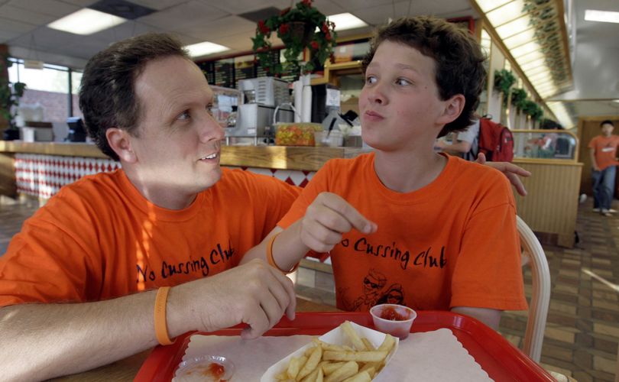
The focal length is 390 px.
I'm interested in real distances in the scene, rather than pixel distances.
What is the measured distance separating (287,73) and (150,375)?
321 inches

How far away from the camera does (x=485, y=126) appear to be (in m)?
4.46

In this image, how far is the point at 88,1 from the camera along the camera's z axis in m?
6.14

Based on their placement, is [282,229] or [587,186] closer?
[282,229]

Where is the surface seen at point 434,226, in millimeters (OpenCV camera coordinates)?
(372, 106, 1148)

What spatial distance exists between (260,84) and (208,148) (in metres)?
2.68

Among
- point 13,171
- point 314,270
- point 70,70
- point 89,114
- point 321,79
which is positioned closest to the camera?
point 89,114

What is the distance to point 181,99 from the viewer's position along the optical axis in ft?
3.73

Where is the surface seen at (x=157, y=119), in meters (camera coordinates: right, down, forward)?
(-0.45, -0.21, 1.13)

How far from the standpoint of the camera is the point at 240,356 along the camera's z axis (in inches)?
29.5

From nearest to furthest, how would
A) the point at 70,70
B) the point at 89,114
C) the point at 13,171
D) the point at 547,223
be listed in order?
1. the point at 89,114
2. the point at 547,223
3. the point at 13,171
4. the point at 70,70

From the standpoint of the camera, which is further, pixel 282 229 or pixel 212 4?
pixel 212 4

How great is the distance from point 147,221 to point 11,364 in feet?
1.71

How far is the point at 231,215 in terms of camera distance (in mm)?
1345

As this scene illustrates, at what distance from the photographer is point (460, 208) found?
1.13 metres

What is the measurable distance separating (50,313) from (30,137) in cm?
823

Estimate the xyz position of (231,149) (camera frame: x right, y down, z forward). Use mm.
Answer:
(-605, -325, 3006)

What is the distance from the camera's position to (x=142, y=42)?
1153 mm

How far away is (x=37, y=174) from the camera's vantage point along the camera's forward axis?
19.5 feet

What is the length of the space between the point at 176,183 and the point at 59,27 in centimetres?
839

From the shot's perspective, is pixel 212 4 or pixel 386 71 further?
pixel 212 4

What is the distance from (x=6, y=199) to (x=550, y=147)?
8596 millimetres

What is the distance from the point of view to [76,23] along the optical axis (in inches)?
285
